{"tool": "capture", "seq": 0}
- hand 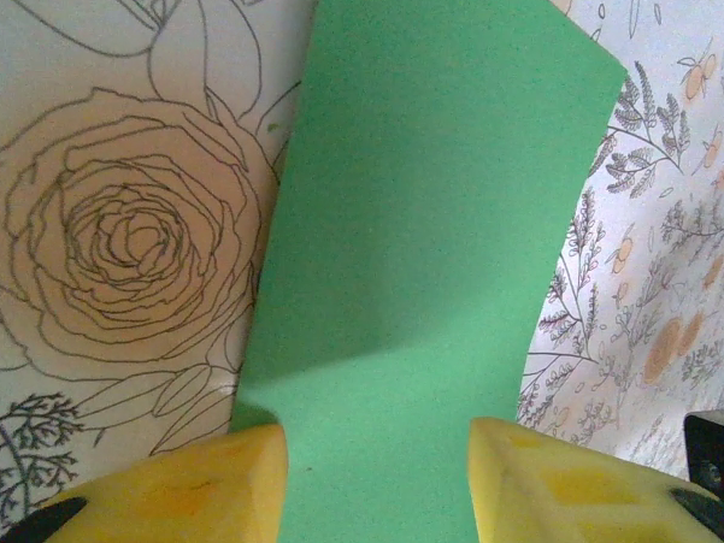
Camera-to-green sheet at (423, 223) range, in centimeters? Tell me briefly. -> I'd estimate 9.7cm.
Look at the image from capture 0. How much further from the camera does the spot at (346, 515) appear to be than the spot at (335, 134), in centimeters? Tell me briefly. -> About 3.7cm further away.
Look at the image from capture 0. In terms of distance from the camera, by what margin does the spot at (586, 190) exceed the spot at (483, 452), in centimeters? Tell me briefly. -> About 5.6cm further away.
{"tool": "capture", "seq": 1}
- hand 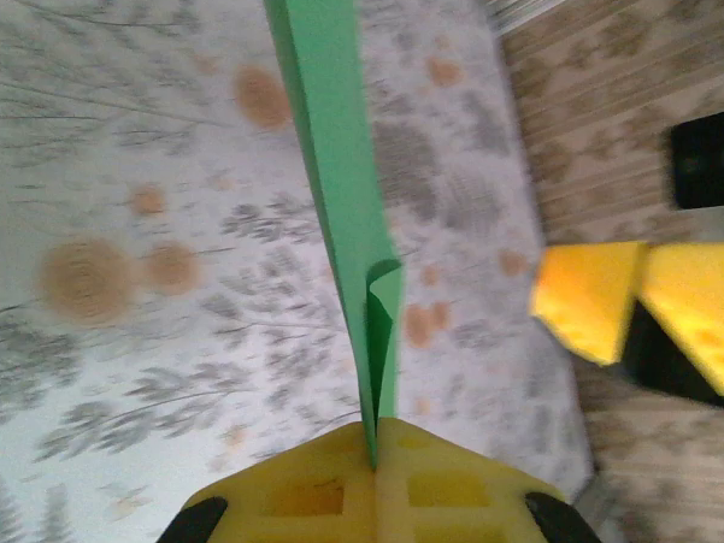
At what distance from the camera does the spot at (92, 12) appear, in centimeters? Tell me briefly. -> I'd say 24.7cm.
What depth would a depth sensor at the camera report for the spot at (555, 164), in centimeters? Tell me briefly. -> About 71.4cm from the camera.
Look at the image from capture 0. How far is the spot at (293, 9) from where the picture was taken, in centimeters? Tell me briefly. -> 6.7cm.
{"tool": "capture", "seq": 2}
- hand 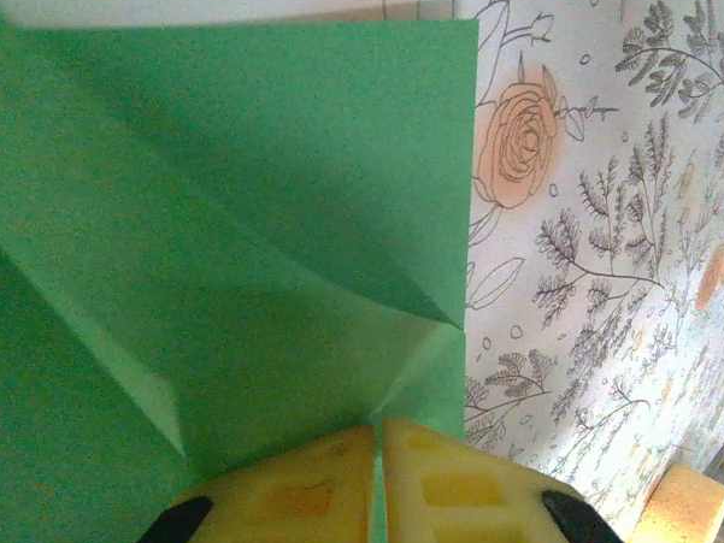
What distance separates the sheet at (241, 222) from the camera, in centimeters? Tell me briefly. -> 6.3cm from the camera.
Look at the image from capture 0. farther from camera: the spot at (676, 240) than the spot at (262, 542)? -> yes
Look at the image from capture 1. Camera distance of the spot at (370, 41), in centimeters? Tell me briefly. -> I'd estimate 44.3cm.
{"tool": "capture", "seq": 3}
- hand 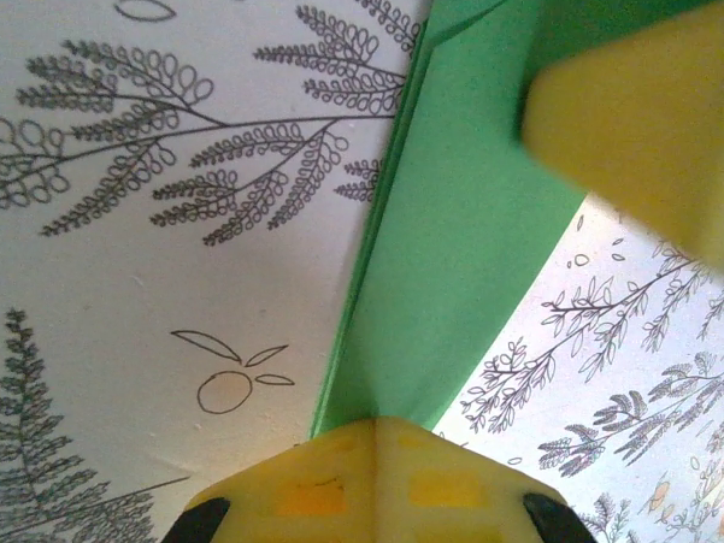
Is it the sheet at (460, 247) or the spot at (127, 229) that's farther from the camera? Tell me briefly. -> The sheet at (460, 247), by depth.
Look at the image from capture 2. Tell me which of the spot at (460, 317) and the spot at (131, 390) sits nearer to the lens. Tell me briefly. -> The spot at (131, 390) is closest.
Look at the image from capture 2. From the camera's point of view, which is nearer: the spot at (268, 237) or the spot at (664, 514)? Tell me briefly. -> The spot at (268, 237) is closest.
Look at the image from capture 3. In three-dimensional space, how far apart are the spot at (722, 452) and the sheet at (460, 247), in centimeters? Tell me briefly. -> My estimate is 19.6cm.
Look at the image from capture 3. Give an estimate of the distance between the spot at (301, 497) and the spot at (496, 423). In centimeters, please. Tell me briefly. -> I'd say 6.0cm.
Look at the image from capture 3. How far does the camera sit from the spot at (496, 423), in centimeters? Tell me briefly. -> Depth: 11.3cm.
